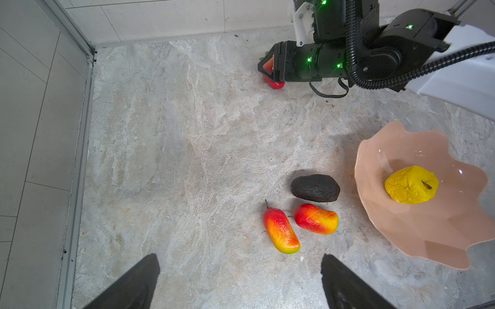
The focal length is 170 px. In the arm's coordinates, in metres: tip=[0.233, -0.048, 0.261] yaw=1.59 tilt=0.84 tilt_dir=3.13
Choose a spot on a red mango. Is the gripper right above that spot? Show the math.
Red mango: at (315, 219)
Going straight down, the gripper lands at: (234, 240)
Error right in the picture ≈ 0.148 m
Error up in the picture ≈ 0.032 m
Picture right, in the arm's axes = (cos(yaw), sin(yaw)) = (cos(1.59), sin(1.59)) = (-0.019, 1.000)
Picture up, in the arm's axes = (-sin(yaw), cos(yaw)) = (-1.000, -0.019)
Move = error right × picture right + error up × picture up = 0.148 × (-0.019, 1.000) + 0.032 × (-1.000, -0.019) = (-0.035, 0.147) m
New position = tip + move = (0.233, -0.048) + (-0.035, 0.147) = (0.198, 0.099) m
Length of the move = √((-0.035)² + 0.147²) = 0.151 m
Lined up (within 0.02 m)? 0.151 ≥ 0.02, so no
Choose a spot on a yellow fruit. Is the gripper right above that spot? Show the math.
Yellow fruit: at (411, 186)
Going straight down, the gripper lands at: (234, 240)
Error right in the picture ≈ 0.337 m
Error up in the picture ≈ 0.088 m
Picture right, in the arm's axes = (cos(yaw), sin(yaw)) = (cos(1.59), sin(1.59)) = (-0.019, 1.000)
Picture up, in the arm's axes = (-sin(yaw), cos(yaw)) = (-1.000, -0.019)
Move = error right × picture right + error up × picture up = 0.337 × (-0.019, 1.000) + 0.088 × (-1.000, -0.019) = (-0.094, 0.335) m
New position = tip + move = (0.233, -0.048) + (-0.094, 0.335) = (0.139, 0.287) m
Length of the move = √((-0.094)² + 0.335²) = 0.348 m
Lined up (within 0.02 m)? 0.348 ≥ 0.02, so no
